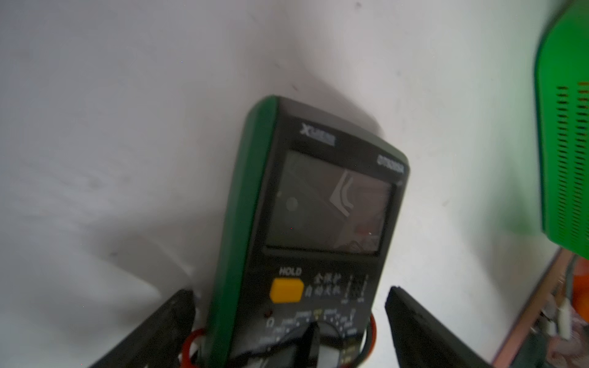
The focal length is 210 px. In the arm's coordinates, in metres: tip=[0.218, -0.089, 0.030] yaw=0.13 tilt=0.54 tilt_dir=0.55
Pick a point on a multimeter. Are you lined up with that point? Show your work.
Multimeter: at (317, 185)
Where the gripper would land: (291, 296)
Gap right in the image ≈ 0.010 m
Gap up in the image ≈ 0.050 m
Image right, in the arm's axes = (cos(yaw), sin(yaw)) = (cos(0.13), sin(0.13)) = (0.992, 0.130)
Image up, in the arm's axes = (-sin(yaw), cos(yaw)) = (-0.130, 0.992)
Move = gap right × image right + gap up × image up = 0.010 × (0.992, 0.130) + 0.050 × (-0.130, 0.992) = (0.003, 0.051) m
New position = tip + move = (0.218, -0.089) + (0.003, 0.051) = (0.221, -0.038) m
Length of the move = √(0.003² + 0.051²) = 0.051 m
Lined up (within 0.02 m)? 0.051 ≥ 0.02, so no
